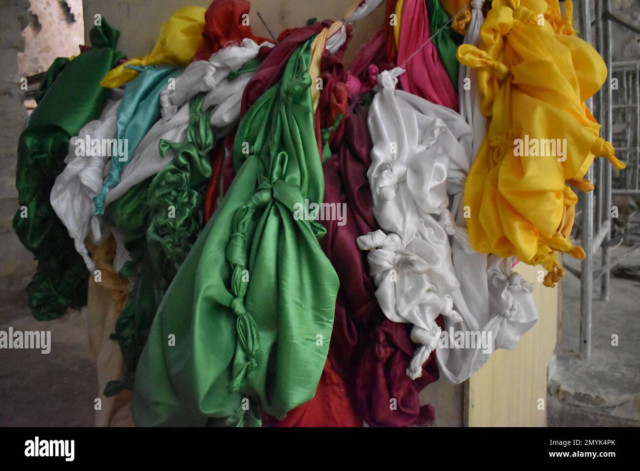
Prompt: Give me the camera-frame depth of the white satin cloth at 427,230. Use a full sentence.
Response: The camera is separated from the white satin cloth at 427,230 by 150.8 cm.

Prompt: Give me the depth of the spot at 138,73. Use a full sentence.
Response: The camera is separated from the spot at 138,73 by 184.9 cm.

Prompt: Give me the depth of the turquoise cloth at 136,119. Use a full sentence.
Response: The camera is separated from the turquoise cloth at 136,119 by 174.4 cm.

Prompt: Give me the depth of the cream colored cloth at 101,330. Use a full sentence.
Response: The camera is separated from the cream colored cloth at 101,330 by 192.4 cm.

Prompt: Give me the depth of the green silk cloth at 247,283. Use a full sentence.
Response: The camera is separated from the green silk cloth at 247,283 by 142.0 cm.

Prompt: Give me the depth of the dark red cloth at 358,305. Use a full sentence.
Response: The camera is separated from the dark red cloth at 358,305 by 150.5 cm.

